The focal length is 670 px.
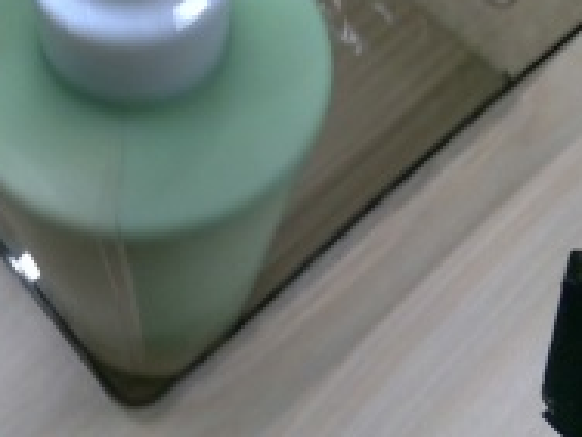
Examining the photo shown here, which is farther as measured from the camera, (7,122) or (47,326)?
(47,326)

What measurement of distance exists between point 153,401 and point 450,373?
0.13 metres

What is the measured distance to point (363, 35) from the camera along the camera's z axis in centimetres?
37.2

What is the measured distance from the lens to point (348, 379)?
0.997 feet

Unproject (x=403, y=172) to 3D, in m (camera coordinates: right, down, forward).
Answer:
(0.049, -0.021, 0.318)

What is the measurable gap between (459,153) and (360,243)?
7.1 cm

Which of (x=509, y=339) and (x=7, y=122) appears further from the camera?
(x=509, y=339)

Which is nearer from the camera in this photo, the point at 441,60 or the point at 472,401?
the point at 472,401

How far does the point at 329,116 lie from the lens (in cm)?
35.1

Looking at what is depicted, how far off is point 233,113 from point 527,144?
25.0 cm

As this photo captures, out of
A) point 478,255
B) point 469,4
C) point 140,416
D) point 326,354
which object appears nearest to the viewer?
point 140,416

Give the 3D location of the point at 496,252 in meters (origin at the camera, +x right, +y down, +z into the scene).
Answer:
(0.094, 0.016, 0.337)

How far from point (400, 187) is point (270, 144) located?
0.647 ft

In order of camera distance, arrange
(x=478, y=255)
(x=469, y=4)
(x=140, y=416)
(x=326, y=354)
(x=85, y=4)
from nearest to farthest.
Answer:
1. (x=85, y=4)
2. (x=140, y=416)
3. (x=326, y=354)
4. (x=478, y=255)
5. (x=469, y=4)

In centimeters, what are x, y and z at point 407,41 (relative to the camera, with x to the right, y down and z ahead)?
(5.9, -9.3, 37.5)

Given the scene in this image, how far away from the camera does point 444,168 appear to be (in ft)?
1.15

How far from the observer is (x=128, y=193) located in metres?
0.14

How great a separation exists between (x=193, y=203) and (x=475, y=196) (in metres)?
0.23

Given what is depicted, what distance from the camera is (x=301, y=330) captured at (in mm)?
309

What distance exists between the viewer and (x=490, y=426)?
307 millimetres

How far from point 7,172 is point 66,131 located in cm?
1.6

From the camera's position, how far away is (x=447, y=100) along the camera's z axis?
36.5cm

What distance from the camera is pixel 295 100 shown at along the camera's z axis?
15.4 cm
